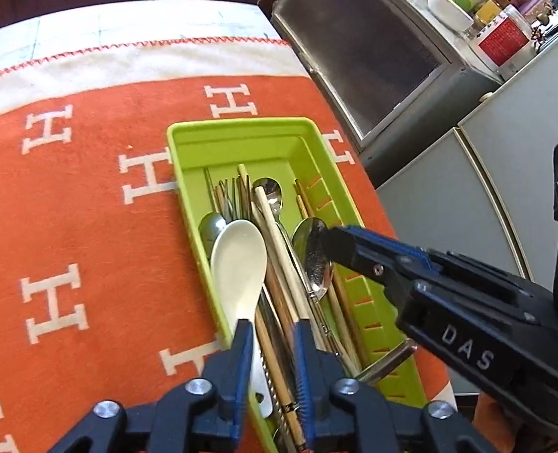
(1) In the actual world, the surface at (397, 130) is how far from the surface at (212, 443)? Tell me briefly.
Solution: Looks like 66.2 centimeters.
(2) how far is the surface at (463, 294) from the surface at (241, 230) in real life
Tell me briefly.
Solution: Roughly 13.0 centimeters in a straight line.
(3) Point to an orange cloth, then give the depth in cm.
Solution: (35, 231), 16.5 centimeters
